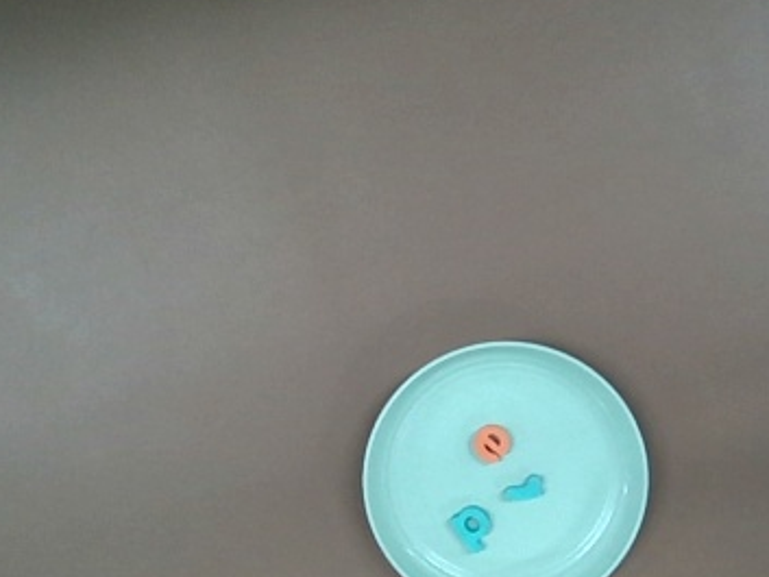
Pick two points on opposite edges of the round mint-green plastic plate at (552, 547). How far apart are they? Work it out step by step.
Physical size ≈ 19.8 cm
Opposite edges: (364, 480), (648, 480)
Apparent size = 648 − 364 = 284 px
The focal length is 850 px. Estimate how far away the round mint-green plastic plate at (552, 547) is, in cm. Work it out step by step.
Distance from the camera = focal length × physical size ÷ apparent size = 850 × 19.8 ÷ 284 = 59.3 cm
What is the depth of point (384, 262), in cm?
59.1
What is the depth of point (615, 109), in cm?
57.6
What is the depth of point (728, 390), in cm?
60.1
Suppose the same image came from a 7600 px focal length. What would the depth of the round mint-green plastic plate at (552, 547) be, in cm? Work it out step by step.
Distance from the camera = focal length × physical size ÷ apparent size = 7600 × 19.8 ÷ 284 = 529.9 cm
